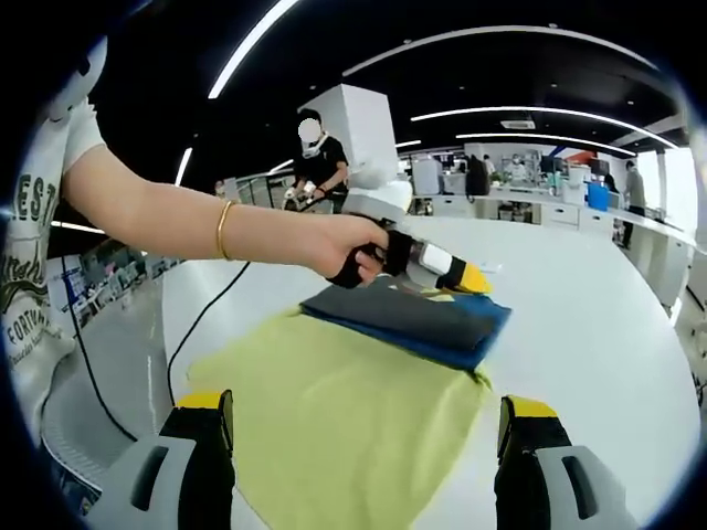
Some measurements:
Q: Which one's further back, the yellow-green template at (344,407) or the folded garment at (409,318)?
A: The folded garment
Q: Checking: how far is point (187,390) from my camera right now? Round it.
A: 24 cm
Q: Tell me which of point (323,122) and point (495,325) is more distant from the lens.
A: Point (323,122)
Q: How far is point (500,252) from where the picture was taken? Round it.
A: 54 cm
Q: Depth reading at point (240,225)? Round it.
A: 19 cm
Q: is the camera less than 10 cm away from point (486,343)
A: No
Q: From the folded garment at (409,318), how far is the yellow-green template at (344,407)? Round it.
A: 17 cm
